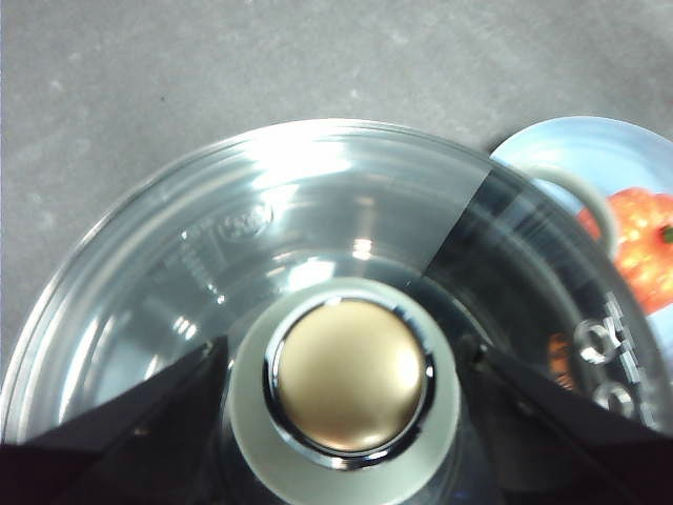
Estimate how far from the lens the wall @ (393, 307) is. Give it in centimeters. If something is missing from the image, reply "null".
null
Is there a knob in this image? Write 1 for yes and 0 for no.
1
